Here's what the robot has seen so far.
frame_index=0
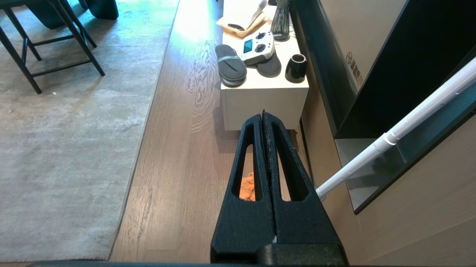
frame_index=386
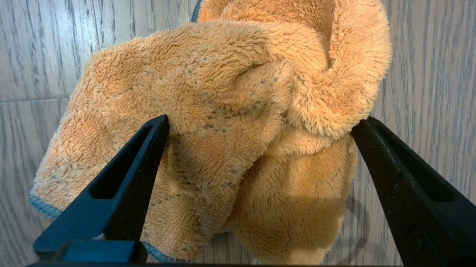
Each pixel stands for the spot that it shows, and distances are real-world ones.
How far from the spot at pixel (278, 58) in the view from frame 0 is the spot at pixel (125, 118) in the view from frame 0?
3.2 feet

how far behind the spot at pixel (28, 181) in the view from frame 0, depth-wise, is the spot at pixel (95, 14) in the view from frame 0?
2.8 feet

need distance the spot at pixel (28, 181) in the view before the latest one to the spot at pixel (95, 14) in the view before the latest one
5.1 feet

